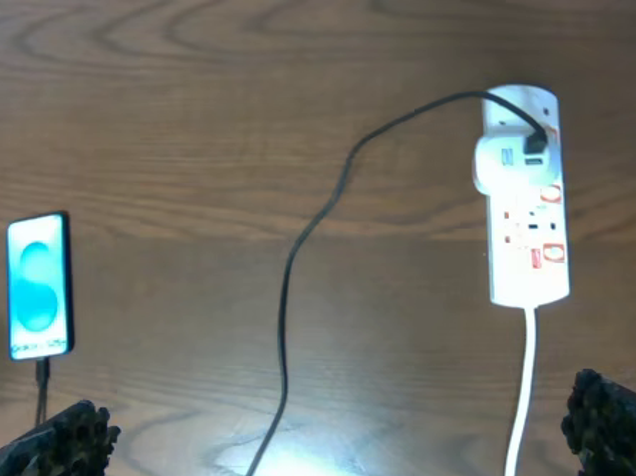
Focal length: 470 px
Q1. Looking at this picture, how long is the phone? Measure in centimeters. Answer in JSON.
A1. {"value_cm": 15.7}

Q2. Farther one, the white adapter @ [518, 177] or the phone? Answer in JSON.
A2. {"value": "phone"}

